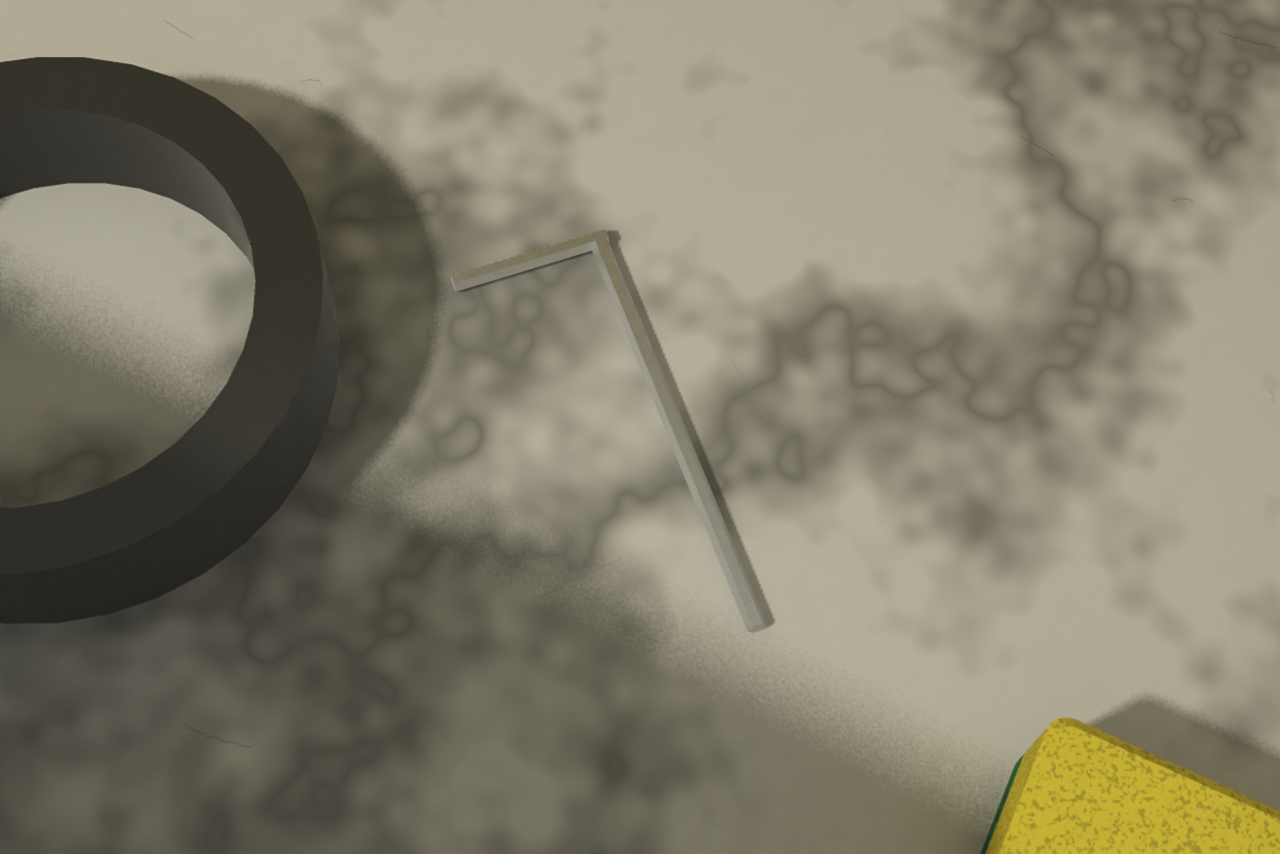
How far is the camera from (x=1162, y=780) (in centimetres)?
27.4

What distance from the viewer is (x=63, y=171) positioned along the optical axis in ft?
1.11

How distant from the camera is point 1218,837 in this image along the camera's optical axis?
0.27 m

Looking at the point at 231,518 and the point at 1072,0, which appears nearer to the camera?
the point at 231,518

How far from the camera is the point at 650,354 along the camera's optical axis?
32.8 cm

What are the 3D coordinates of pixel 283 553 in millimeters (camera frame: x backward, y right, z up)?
(-313, -61, -22)

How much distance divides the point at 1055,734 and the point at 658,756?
65mm

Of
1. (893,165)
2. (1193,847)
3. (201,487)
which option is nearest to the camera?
(1193,847)

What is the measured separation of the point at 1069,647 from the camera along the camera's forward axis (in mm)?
310

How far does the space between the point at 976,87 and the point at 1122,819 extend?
0.501 feet

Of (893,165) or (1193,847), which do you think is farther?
(893,165)

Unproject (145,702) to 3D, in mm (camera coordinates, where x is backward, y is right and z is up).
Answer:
(-301, -82, -46)

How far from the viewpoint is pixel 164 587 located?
0.31 meters

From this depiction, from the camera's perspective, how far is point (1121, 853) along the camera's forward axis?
0.884 feet

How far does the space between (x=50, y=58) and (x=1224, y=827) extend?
23.7 centimetres

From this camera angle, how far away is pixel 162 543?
0.29m

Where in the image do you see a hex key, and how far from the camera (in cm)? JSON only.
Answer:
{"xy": [655, 389], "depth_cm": 32.5}

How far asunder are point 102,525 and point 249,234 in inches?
2.24
